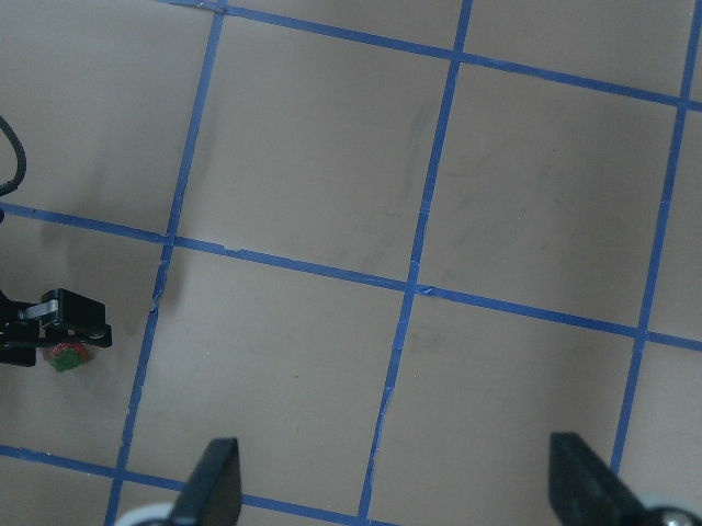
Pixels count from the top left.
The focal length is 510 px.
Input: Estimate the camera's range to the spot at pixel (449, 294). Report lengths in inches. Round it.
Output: 20 inches from the camera.
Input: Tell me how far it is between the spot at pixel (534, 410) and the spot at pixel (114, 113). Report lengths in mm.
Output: I'd say 512 millimeters.
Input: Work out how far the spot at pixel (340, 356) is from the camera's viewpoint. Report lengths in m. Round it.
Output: That's 0.51 meters.
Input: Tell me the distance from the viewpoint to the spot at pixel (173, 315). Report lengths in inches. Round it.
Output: 20 inches, roughly.
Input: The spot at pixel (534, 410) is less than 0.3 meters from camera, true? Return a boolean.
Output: false
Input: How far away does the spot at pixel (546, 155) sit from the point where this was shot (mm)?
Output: Approximately 511 millimeters.
